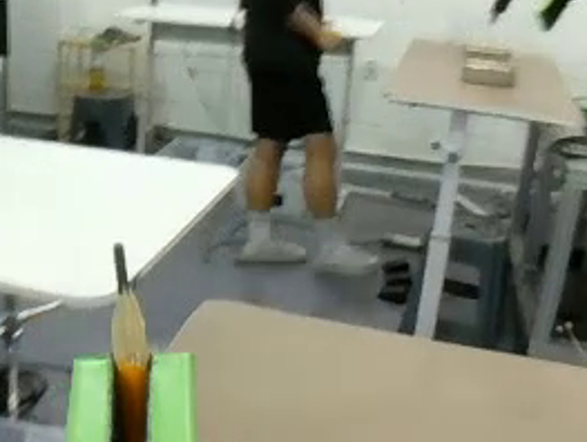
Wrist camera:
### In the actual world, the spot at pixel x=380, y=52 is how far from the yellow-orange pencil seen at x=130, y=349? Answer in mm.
~4161 millimetres

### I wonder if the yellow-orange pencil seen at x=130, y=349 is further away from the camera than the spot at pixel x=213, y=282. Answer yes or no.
no

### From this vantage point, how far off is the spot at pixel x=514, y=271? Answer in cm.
~286.2 centimetres

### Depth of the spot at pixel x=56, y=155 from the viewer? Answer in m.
~1.490 metres

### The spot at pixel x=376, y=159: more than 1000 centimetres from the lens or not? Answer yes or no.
no

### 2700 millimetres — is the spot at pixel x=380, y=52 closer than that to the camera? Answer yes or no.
no

